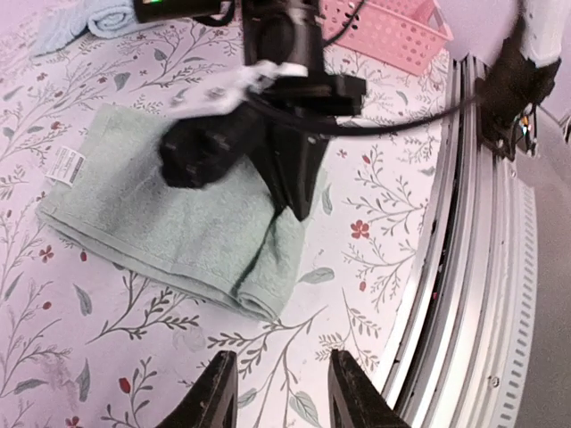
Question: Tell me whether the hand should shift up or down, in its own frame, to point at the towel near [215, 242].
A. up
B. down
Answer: B

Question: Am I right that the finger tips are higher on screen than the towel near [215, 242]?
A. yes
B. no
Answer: B

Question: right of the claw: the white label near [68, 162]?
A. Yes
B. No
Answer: B

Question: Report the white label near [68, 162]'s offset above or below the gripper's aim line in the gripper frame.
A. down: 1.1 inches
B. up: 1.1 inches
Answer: B

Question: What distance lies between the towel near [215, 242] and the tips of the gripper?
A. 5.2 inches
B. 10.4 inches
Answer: A

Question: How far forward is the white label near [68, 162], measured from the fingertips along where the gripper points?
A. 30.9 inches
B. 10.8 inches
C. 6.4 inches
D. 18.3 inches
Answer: C

